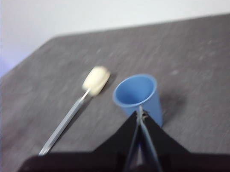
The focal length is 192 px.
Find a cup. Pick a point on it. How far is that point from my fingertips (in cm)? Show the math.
Where the fingertips would meet: at (140, 115), depth ≈ 13.4 cm
Cup: at (137, 94), depth ≈ 40.3 cm
Forward = object depth - fingertip depth = 40.3 - 13.4 = 26.9 cm
Right of the fingertips ≈ -0.5 cm
Down from the fingertips ≈ 0.7 cm
Distance = sqrt(forward^2 + right^2 + down^2) = sqrt(26.9^2 + (-0.5)^2 + 0.7^2) = 26.9 cm
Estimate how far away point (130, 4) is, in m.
0.785
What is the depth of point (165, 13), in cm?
76.4
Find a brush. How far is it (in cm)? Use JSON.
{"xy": [77, 106], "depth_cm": 51.2}
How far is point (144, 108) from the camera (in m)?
0.332
